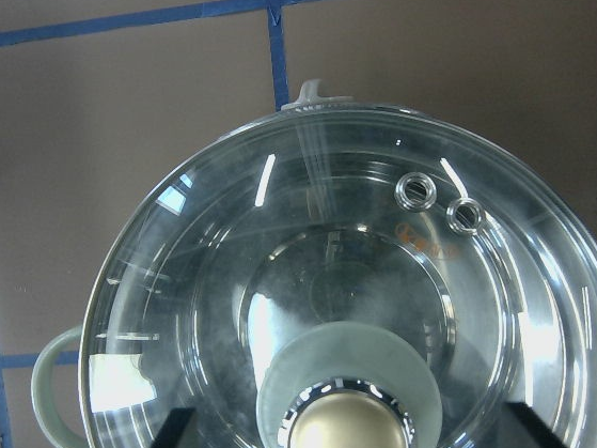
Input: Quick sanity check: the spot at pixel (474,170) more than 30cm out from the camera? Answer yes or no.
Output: no
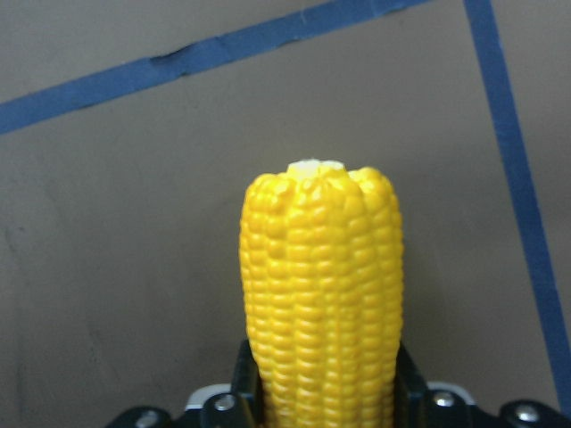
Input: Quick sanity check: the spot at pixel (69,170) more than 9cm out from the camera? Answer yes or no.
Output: yes
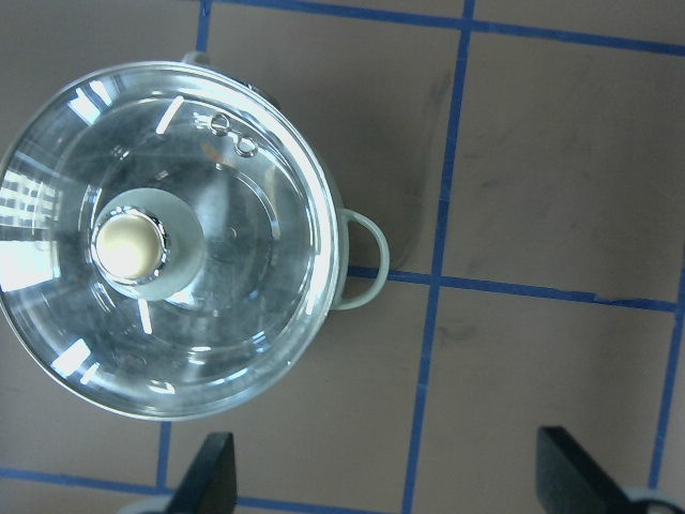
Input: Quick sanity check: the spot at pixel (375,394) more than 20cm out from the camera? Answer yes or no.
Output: yes
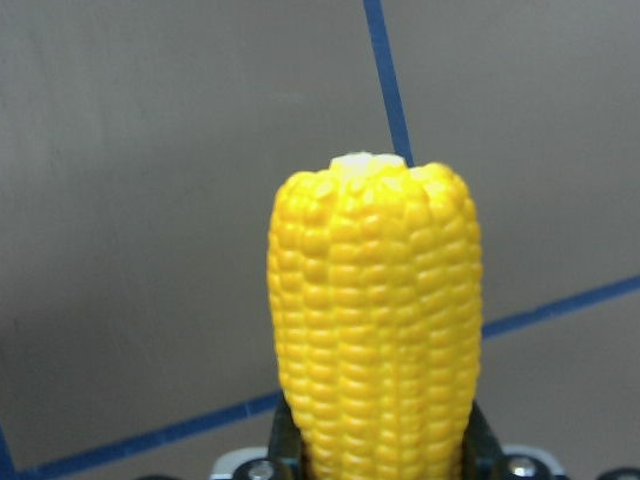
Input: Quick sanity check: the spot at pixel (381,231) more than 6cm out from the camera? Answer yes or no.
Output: yes
